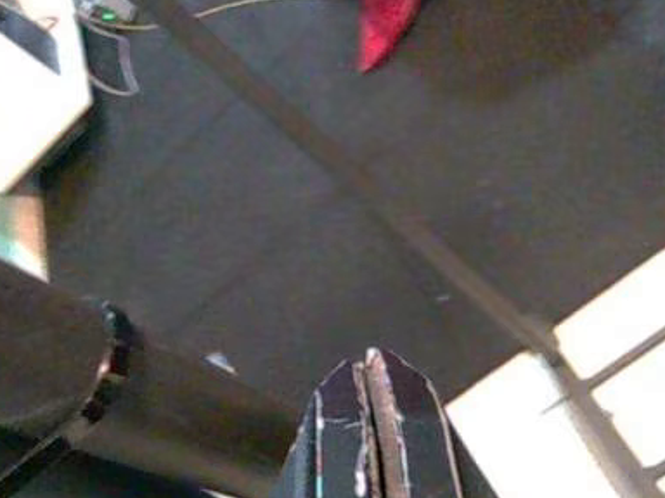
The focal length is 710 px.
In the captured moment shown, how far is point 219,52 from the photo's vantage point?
0.43 meters

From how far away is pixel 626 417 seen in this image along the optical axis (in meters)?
0.77

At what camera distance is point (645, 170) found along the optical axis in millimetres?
900

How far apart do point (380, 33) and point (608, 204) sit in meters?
0.56

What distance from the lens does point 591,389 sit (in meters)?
0.71

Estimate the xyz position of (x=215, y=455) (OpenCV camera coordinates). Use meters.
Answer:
(-0.018, 0.031, 0.104)

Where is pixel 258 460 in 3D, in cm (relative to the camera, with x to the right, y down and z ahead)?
(-1.1, 3.2, 10.5)

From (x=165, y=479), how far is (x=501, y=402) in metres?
0.81

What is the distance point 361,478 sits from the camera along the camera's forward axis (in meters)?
0.07

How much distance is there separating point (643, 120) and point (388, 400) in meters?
0.96

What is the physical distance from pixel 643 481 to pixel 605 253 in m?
0.32

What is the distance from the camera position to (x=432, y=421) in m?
0.08

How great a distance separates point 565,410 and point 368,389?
2.614 feet

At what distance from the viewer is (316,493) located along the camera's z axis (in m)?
0.07

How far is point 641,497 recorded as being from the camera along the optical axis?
64.6cm

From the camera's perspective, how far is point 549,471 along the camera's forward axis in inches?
31.27

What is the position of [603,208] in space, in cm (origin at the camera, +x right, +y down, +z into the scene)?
(34.8, -5.2, 90.8)
